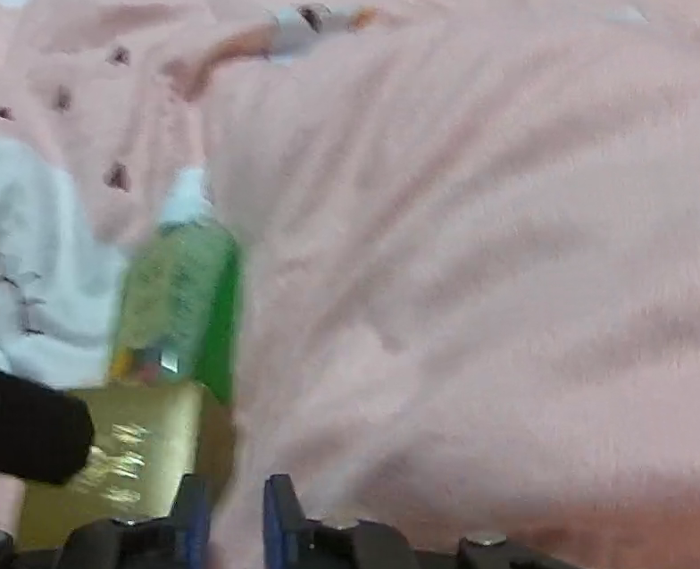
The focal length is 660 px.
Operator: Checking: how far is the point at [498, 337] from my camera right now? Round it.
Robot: That's 16 cm.
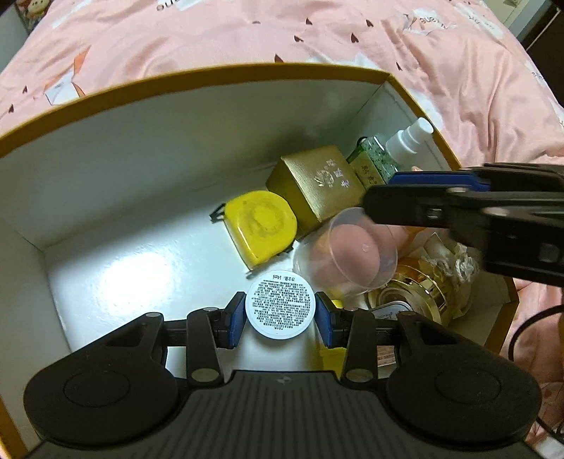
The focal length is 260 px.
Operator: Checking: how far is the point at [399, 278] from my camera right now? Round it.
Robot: That's 18 cm.
